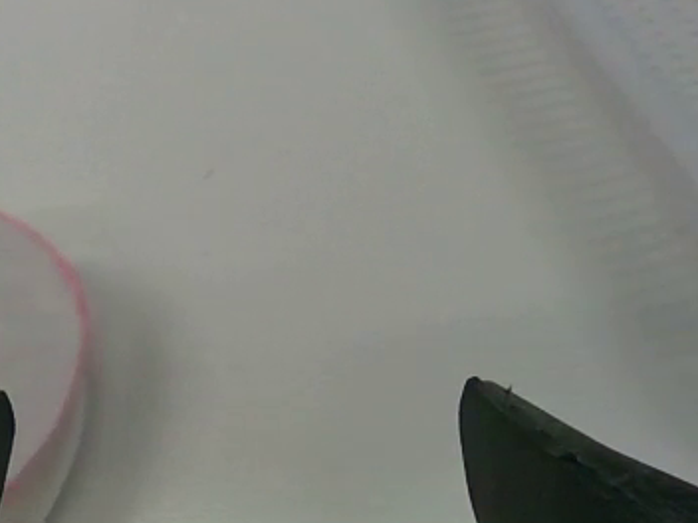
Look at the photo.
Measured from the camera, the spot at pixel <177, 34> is 49.8 cm away.
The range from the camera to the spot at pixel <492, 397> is 13.8 cm.
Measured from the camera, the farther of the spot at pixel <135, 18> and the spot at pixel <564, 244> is the spot at pixel <135, 18>.
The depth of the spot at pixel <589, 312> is 39.3 cm.
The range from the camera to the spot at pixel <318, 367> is 39.1 cm.
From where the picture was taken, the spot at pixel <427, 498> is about 35.9 cm away.
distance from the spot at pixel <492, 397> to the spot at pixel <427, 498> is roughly 23.7 cm
